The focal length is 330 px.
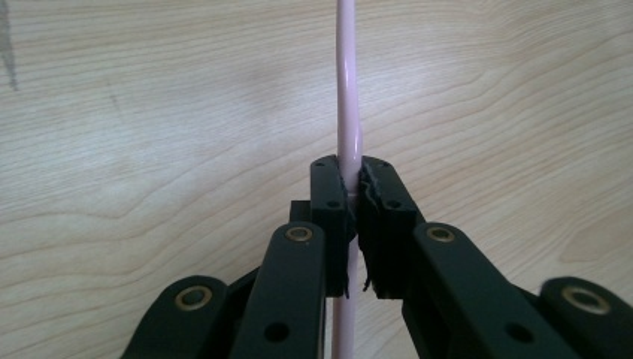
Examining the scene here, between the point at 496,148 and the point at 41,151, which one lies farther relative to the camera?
the point at 496,148

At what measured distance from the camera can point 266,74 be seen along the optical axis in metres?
0.17

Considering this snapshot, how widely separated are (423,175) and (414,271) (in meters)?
0.12

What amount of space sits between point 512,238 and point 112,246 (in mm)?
216

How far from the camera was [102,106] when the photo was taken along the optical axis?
0.472 ft

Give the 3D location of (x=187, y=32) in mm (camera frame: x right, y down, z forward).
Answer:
(-63, -72, 157)

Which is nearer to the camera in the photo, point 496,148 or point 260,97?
point 260,97

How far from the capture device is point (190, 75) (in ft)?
0.51

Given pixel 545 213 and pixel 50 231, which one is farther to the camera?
pixel 545 213

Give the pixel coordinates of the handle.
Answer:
(347, 112)

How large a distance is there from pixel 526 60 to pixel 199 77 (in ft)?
0.68

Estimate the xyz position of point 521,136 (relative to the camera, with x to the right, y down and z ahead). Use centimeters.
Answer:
(13.1, -2.7, 20.6)

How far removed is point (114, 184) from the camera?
14.2 centimetres

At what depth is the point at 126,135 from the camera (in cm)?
14.5

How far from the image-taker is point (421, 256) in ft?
0.23

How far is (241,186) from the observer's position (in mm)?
157

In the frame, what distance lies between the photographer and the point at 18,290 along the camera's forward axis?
13.0 centimetres

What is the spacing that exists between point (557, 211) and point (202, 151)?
0.22 metres
